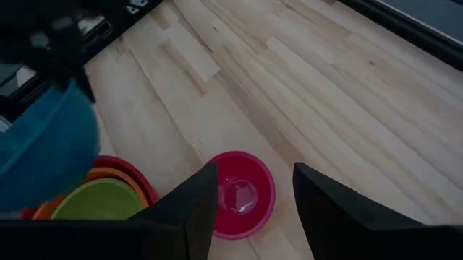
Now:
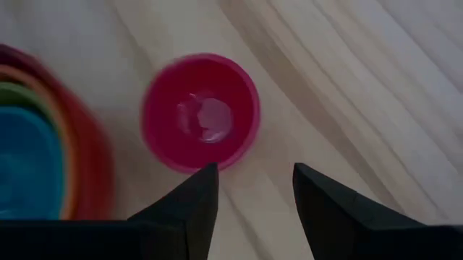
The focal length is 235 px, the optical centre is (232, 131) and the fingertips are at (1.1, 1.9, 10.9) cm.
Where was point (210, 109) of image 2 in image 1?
[239, 189]
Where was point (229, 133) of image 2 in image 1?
[255, 206]
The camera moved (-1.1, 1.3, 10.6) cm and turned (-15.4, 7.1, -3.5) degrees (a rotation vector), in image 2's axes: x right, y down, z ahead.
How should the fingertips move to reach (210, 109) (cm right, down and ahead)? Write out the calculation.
Match in image 1: (239, 189)
Lens distortion: small
Corrected for the turn = (239, 189) rotated by (15.4, -7.1, 3.5) degrees = (208, 124)
Parallax in y = 124 - 109 = 15 px
Pixels from centre = 124 - 131 = -7 px
Depth = (focal length * move down - pixels from centre * move ahead) / parallax = (235 * 1.3 - (-7) * 10.6) / 15 = (305.5 - (-74.2)) / 15 = 379.7 / 15 = 25.3 cm
Right of the camera = (x - centre x) * depth / focal length = (210 - 232) * 25.3 / 235 = -2.4 cm
Down from the camera = (y - centre y) * depth / focal length = (109 - 131) * 25.3 / 235 = -2.4 cm
From the fingertips = (right, down, depth) - fingertips = (-2.4, -2.4, 25.3) - (1.1, 1.9, 10.9) = (-3.5, -4.3, 14.4) cm
Between the fingers? no
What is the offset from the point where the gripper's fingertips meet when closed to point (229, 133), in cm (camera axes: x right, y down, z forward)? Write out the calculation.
Match in image 1: (255, 206)
Lens distortion: small
Corrected for the turn = (255, 206) rotated by (15.4, -7.1, 3.5) degrees = (223, 141)
Parallax in y = 141 - 133 = 8 px, too small to triangulate
Depth by eye: about 25.6 cm
Right of the camera = (x - centre x) * depth / focal length = (229 - 232) * 25.6 / 235 = -0.3 cm
Down from the camera = (y - centre y) * depth / focal length = (133 - 131) * 25.6 / 235 = 0.2 cm
From the fingertips = (right, down, depth) - fingertips = (-0.3, 0.2, 25.6) - (1.1, 1.9, 10.9) = (-1.4, -1.7, 14.7) cm
Between the fingers? no
